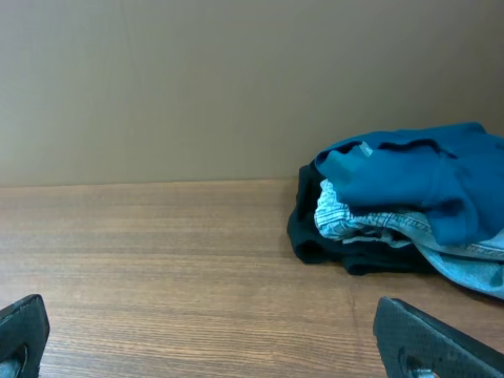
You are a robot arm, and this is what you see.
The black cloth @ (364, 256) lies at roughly 0.375 metres from the camera.
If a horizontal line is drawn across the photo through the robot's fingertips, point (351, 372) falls below it.
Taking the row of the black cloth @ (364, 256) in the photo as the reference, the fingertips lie below it.
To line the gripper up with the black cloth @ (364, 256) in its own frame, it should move 0.160 metres right and 0.154 metres down.
